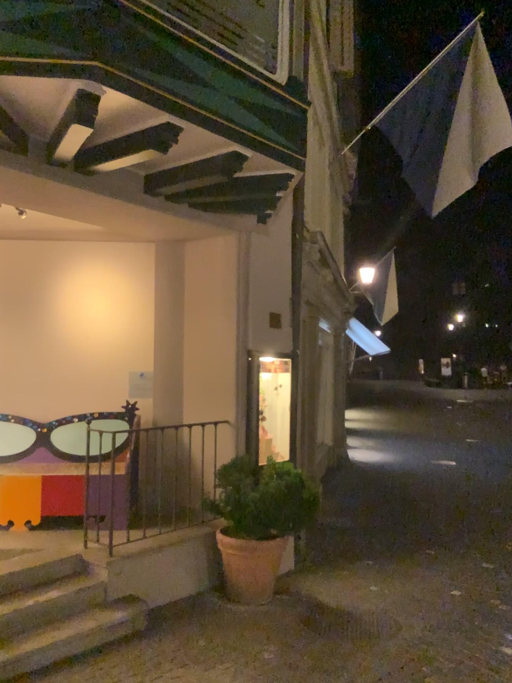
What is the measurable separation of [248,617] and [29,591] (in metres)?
1.45

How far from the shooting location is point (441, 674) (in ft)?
11.6

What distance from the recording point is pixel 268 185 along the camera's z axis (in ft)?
14.6

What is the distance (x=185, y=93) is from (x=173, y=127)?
20 cm

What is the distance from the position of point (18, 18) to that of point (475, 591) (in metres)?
4.93

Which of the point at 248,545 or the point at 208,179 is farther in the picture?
the point at 248,545

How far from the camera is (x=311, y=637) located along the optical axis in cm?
394

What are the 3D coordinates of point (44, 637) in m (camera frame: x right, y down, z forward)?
(-1.23, 1.72, 3.59)

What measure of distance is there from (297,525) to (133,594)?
1.30 metres

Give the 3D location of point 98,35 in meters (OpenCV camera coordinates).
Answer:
(-0.77, -1.50, 3.02)

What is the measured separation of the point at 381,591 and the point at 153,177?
351 cm

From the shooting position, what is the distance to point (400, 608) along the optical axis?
4.45m

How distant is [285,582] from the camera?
4.84 m

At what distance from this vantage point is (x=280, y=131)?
13.5 feet

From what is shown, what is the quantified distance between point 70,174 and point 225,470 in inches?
94.9

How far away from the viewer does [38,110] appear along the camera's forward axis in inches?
129

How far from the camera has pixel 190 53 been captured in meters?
3.44

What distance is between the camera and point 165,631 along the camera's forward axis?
13.0 feet

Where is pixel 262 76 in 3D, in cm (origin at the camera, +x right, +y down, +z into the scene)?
(4, -169, 392)
